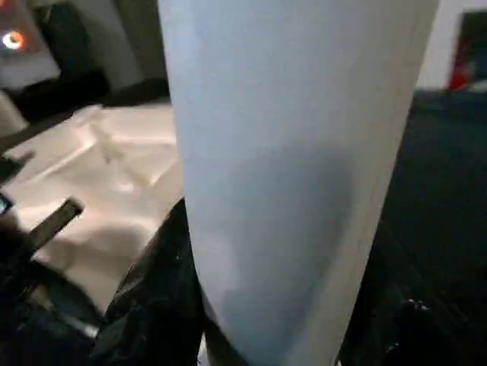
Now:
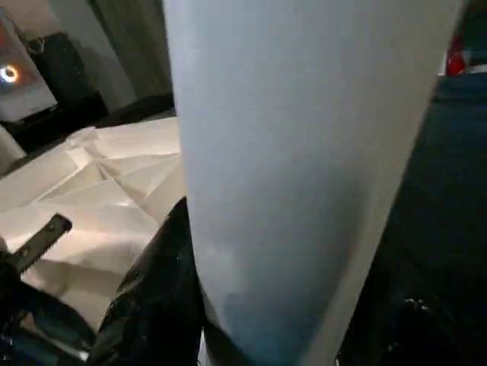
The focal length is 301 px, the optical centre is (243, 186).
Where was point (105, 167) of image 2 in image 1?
[110, 149]
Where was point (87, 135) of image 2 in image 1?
[93, 114]
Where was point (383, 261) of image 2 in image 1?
on the gripper
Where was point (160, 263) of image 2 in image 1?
on the gripper
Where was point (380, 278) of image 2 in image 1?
on the gripper
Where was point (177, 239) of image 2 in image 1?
on the gripper
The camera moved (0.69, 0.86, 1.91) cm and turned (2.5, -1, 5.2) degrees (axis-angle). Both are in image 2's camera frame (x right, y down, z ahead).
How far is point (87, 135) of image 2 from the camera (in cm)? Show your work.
Match in image 1: (93, 114)
Lens distortion: small
With the camera's turn undone = (93, 114) rotated by (-2.5, 1, -5.2) degrees = (96, 142)
Parallax in x = 96 − 87 = 9 px, too small to triangulate
Estimated depth ≈ 54.1 cm
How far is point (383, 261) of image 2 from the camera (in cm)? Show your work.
Match in image 1: it moves with the camera, so can't triangulate
Estimated depth ≈ 6.8 cm
